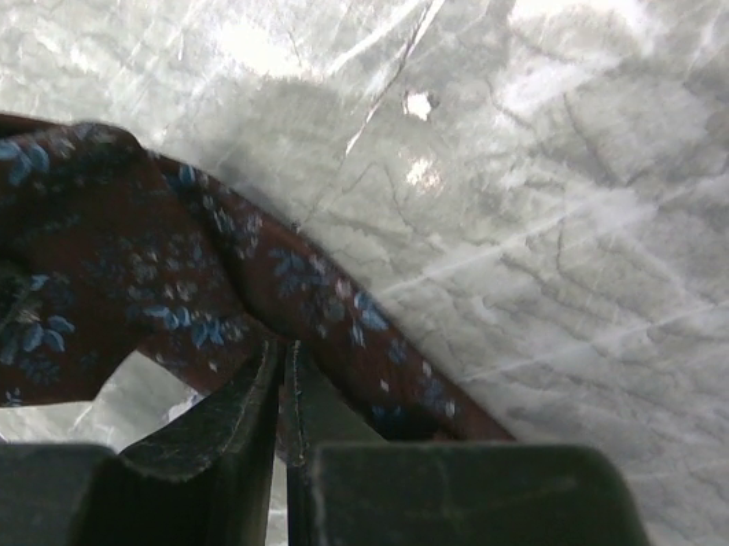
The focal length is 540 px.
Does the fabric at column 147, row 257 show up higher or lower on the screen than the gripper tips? Higher
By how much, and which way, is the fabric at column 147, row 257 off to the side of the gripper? Left 34 mm
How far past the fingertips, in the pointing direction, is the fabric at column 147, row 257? Around 13 mm
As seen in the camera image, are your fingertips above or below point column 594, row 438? Above
